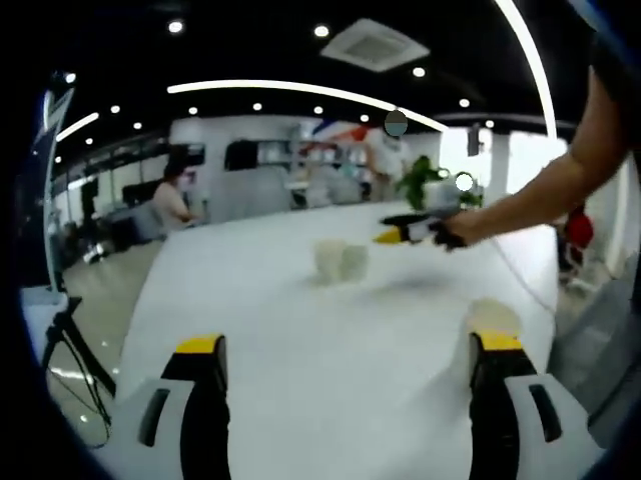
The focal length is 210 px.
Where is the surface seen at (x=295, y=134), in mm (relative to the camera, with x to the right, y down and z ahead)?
(-1034, -2493, 4222)

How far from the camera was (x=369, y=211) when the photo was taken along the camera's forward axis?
3.966 ft

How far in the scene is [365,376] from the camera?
233 mm

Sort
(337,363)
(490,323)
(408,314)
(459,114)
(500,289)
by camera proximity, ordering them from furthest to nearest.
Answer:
(459,114), (500,289), (408,314), (337,363), (490,323)

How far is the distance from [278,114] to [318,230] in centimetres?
435.1

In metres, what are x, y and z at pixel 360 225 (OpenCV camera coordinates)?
(0.076, -0.089, 0.909)

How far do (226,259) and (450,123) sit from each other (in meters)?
6.16

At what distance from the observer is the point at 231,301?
37.1cm

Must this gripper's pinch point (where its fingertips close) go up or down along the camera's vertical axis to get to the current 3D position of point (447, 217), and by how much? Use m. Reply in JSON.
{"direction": "up", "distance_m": 0.106}

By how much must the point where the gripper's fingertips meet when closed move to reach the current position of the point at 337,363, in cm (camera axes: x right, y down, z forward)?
(-0.5, 10.5, 12.9)

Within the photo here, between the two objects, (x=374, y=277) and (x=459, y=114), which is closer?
(x=374, y=277)

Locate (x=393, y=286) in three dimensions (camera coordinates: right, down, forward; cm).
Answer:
(10.9, 8.6, 44.6)

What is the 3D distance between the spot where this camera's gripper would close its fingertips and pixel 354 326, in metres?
0.22

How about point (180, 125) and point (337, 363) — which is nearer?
point (337, 363)

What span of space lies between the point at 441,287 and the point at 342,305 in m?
0.23

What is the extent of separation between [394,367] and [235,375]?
0.21 meters

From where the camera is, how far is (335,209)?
48.89 inches

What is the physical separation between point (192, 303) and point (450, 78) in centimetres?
440.4

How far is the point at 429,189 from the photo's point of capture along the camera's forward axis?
0.39 meters

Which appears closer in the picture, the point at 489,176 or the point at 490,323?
the point at 490,323

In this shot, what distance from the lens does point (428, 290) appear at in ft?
1.40

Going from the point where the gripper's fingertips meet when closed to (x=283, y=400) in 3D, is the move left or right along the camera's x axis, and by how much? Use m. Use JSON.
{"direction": "left", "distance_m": 0.065}

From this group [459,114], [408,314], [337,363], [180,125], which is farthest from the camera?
[459,114]

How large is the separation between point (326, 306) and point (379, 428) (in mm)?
241

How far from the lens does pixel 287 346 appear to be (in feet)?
0.91

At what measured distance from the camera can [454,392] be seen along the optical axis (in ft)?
0.63

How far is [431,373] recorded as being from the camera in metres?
0.23
